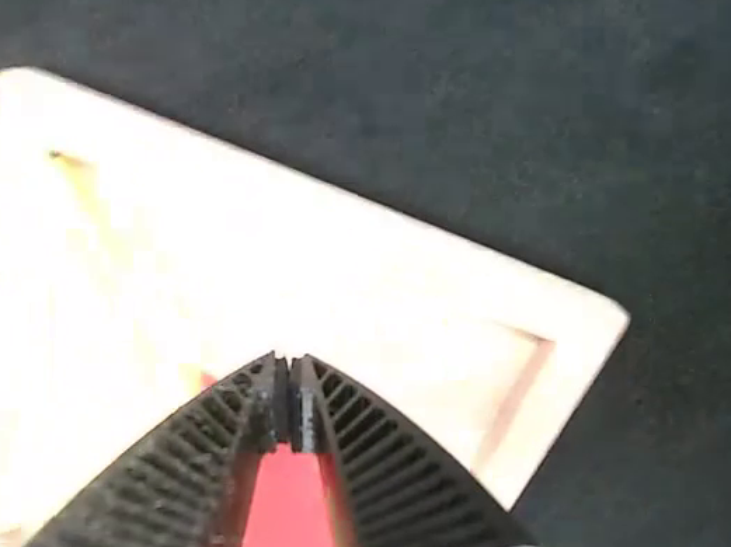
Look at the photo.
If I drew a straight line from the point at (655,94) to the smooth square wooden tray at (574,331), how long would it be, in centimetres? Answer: 4.9 centimetres
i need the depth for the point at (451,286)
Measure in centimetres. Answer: 13.3 centimetres
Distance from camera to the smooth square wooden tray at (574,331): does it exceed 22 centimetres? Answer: no
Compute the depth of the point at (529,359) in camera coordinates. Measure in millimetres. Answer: 139 millimetres
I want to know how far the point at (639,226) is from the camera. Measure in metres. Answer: 0.131 metres
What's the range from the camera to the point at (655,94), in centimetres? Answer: 12.3 centimetres
